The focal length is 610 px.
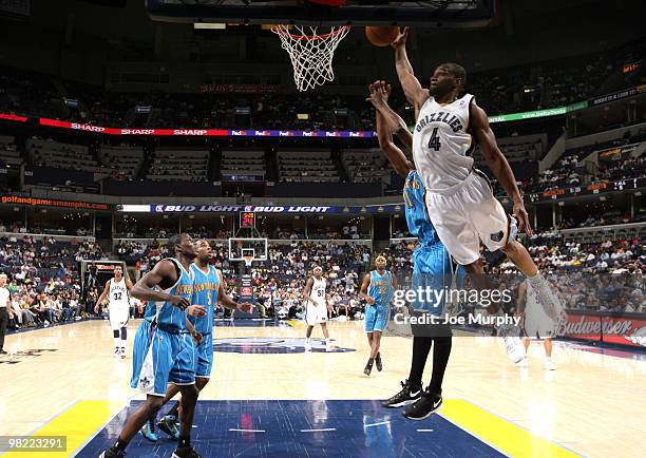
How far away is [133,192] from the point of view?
36469 mm

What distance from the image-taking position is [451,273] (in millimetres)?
3453

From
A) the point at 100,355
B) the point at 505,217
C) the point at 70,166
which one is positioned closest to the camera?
the point at 505,217

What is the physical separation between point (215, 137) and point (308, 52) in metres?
30.3

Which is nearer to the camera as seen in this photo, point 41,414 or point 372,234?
point 41,414

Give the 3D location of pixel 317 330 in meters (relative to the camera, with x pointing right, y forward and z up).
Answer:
(-0.21, 21.80, -3.62)

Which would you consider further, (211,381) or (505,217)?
(211,381)

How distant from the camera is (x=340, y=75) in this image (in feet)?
144

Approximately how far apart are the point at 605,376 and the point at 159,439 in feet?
25.3

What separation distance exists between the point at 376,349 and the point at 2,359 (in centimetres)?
782

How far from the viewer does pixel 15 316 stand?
66.3 ft

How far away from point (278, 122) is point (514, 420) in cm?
3552

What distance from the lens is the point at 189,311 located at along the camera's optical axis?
534cm

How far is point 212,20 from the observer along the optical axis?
20.6 feet

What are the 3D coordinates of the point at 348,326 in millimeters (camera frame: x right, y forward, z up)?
(999, 23688, -3773)

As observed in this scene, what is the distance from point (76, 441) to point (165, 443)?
0.88 m

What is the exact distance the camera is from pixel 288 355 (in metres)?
14.2

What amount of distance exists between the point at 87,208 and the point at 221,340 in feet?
66.9

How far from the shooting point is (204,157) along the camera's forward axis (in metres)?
41.3

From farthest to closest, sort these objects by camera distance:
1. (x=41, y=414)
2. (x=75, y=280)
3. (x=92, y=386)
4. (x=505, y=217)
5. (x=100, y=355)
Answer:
1. (x=75, y=280)
2. (x=100, y=355)
3. (x=92, y=386)
4. (x=41, y=414)
5. (x=505, y=217)

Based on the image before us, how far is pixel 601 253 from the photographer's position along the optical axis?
939 inches

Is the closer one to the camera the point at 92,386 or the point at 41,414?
the point at 41,414

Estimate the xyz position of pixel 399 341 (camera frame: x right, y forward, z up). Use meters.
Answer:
(2.27, 18.19, -3.34)
